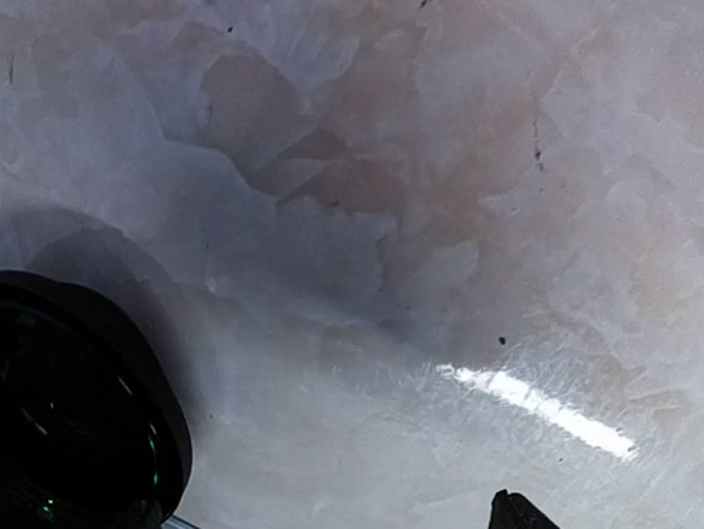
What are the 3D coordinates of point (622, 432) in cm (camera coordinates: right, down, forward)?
(8.1, 4.9, 13.0)

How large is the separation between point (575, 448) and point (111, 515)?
0.491 ft

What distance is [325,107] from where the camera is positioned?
4.40 inches

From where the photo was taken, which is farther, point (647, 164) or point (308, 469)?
point (308, 469)

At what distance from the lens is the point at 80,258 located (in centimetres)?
12.8

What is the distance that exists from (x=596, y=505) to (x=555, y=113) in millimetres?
122

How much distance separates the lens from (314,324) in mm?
128

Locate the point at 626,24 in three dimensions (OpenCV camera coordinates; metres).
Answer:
(0.066, -0.057, 0.100)

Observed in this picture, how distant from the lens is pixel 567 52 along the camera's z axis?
4.06 inches

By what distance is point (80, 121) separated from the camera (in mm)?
116

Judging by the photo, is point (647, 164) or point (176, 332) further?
point (176, 332)

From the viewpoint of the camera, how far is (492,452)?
0.443ft

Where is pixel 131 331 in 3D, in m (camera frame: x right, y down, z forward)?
(-0.058, 0.018, 0.123)

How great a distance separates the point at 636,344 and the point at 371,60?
0.330 ft

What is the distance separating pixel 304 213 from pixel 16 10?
10.3 centimetres

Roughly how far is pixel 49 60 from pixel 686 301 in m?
0.19

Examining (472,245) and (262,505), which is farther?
(262,505)

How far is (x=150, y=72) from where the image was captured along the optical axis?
0.11 m

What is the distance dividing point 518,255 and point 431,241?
0.072 feet

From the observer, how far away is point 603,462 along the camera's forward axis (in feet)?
0.44

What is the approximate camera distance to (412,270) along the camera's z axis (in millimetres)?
121
